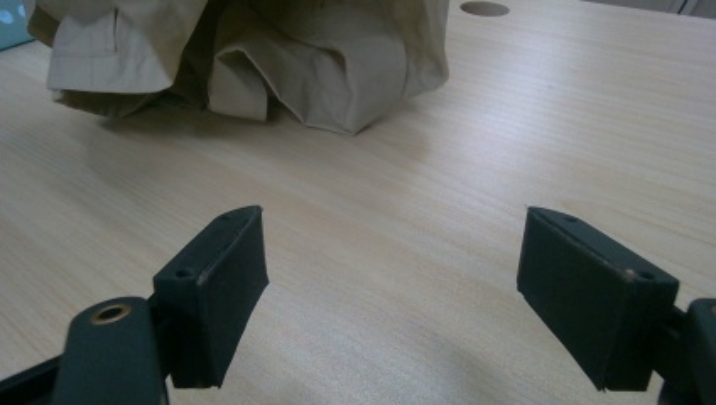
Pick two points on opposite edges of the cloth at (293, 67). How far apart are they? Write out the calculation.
Physical span ≈ 21.0 cm
Edges: (49, 67), (446, 67)
Span in the image = 446 − 49 = 397 px
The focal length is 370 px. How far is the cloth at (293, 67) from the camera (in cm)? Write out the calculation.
Distance = focal length × physical span / span in the image = 370 × 21.0 / 397 = 19.6 cm
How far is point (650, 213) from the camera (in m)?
0.166
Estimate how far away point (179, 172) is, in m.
0.189
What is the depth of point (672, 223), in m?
0.162
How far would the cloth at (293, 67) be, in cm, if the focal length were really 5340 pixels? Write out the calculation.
Distance = focal length × physical span / span in the image = 5340 × 21.0 / 397 = 282.5 cm
